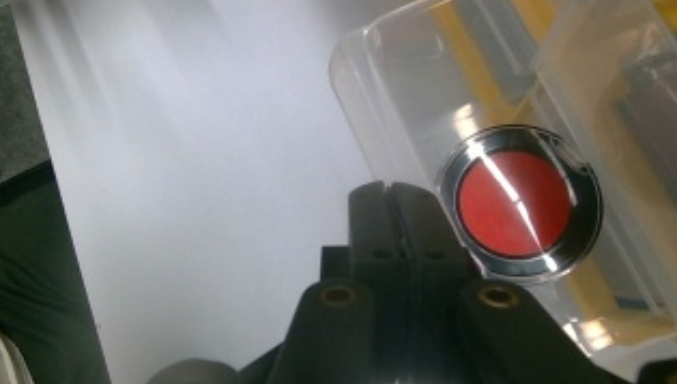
The spot at <284, 1> appears at a camera distance of 350 mm.
The distance of the spot at <125, 174> from the spot at <562, 112> is about 285 mm.
From the lens, the spot at <562, 112> is about 204 mm away.
The photo places the spot at <125, 284> at a depth of 320 mm.
